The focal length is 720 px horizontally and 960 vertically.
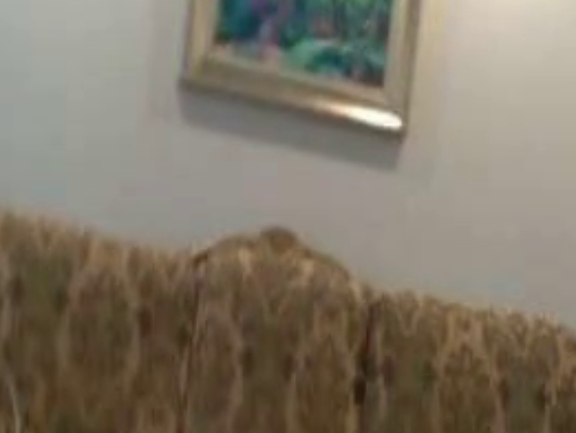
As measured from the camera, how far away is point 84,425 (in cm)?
186.8

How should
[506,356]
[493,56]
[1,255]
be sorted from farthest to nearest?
[493,56] → [506,356] → [1,255]

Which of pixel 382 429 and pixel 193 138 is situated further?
pixel 193 138

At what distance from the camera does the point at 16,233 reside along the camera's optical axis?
1.945 m

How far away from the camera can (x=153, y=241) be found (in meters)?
2.283

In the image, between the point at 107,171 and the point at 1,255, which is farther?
the point at 107,171

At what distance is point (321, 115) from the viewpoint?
243.0 centimetres

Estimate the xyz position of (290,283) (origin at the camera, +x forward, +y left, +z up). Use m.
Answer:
(2.113, 0.003, -0.147)

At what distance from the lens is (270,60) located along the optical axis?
7.855ft

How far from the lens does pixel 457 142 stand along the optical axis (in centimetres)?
252.4

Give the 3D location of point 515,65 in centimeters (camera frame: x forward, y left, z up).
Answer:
(257.5, -79.1, 40.1)

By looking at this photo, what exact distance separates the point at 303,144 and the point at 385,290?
1.559ft

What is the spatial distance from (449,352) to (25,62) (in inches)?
58.05

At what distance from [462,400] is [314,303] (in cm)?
48.4

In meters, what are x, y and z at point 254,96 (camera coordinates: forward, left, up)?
(2.376, 0.120, 0.300)

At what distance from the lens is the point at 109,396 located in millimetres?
1903

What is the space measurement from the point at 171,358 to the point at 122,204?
0.484 metres

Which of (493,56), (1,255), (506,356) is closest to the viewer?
(1,255)

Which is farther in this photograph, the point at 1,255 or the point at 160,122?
the point at 160,122

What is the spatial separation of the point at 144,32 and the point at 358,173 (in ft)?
2.606

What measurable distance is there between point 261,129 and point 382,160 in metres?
0.427

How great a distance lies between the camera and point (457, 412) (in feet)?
6.914

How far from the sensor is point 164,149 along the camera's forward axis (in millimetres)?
2311
